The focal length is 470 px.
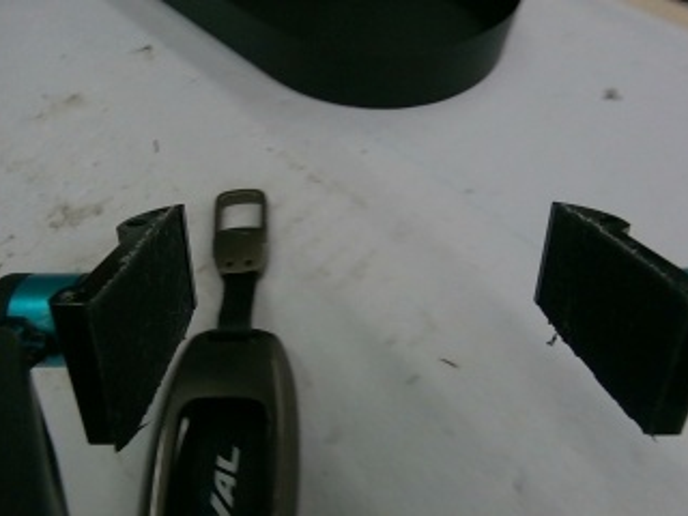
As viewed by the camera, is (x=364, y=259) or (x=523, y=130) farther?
(x=523, y=130)

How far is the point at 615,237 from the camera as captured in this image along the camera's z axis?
89 millimetres

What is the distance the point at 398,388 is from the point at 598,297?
75mm

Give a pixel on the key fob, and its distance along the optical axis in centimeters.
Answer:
[228,428], 13.3 centimeters

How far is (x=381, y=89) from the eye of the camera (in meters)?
0.219

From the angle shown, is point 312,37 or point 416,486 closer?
point 416,486

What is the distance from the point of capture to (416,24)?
264 mm

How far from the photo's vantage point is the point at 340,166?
20.5cm

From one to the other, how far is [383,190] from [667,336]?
13.4 cm

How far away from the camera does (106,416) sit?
0.072m

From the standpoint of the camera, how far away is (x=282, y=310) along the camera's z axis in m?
0.164

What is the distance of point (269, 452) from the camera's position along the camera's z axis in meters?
0.123

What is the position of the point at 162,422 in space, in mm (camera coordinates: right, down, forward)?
(-49, 45, 125)

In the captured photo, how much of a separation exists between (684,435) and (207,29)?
11.04 inches

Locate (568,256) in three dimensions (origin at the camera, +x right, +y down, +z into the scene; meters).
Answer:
(0.048, 0.000, 0.102)

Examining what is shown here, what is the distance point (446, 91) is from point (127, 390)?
0.670 ft

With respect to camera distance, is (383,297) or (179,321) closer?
(179,321)

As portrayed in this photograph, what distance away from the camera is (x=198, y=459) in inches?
5.01
